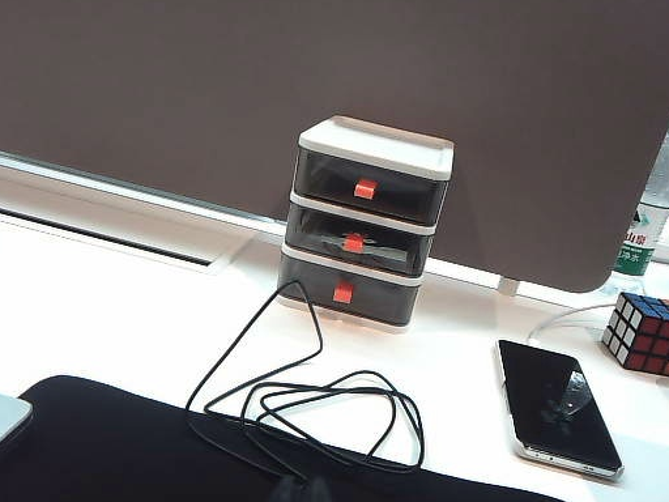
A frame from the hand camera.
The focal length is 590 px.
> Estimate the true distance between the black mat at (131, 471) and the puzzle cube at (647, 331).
about 46.0 cm
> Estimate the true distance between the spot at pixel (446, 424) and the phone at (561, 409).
about 9.9 cm
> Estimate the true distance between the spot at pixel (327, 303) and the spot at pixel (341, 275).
about 3.2 cm
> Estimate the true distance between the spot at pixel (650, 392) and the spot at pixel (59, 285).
about 52.4 cm
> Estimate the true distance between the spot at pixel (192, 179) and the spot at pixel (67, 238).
about 16.4 cm
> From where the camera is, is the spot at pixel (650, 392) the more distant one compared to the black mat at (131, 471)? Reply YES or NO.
YES
